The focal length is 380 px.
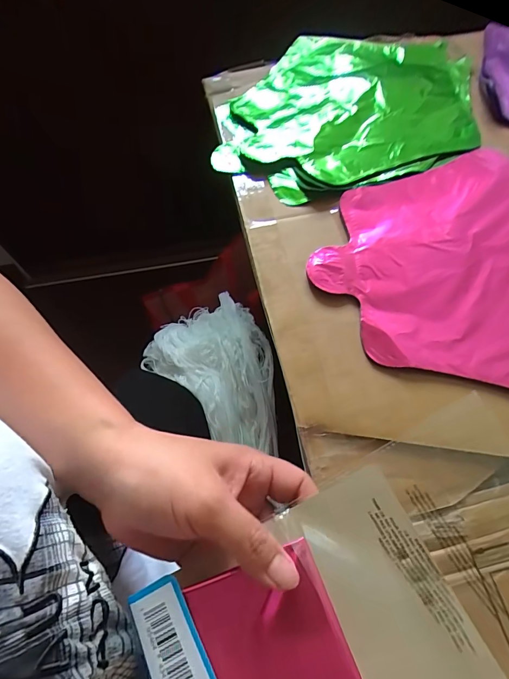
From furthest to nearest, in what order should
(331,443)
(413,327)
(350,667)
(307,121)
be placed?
(307,121)
(413,327)
(331,443)
(350,667)

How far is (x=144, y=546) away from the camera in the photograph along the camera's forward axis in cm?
20.7

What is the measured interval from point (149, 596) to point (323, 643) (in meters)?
0.087

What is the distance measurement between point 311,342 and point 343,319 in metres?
0.033

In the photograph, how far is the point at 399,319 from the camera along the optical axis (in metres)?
0.279

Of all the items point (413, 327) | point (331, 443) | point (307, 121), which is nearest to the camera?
point (331, 443)

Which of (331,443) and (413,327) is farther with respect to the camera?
(413,327)

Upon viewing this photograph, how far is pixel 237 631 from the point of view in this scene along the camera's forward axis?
0.605 feet

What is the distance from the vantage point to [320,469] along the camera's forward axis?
242 millimetres

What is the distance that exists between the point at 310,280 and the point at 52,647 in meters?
0.255

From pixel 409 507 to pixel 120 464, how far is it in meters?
0.175

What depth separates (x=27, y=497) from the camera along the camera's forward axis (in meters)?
0.160

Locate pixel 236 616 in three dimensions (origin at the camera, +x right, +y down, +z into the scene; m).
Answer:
(-0.009, 0.138, 0.187)

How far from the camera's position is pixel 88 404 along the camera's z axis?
217mm

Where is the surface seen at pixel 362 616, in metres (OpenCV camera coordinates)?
(0.054, 0.139, 0.189)

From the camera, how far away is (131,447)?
0.650ft

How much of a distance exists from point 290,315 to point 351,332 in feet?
0.156

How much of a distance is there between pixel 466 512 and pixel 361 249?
19.9 centimetres

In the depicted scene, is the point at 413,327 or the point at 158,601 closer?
the point at 158,601

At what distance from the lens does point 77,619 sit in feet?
0.523

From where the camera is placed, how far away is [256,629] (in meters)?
0.185

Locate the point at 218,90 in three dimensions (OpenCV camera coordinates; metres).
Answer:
(-0.042, -0.291, 0.439)
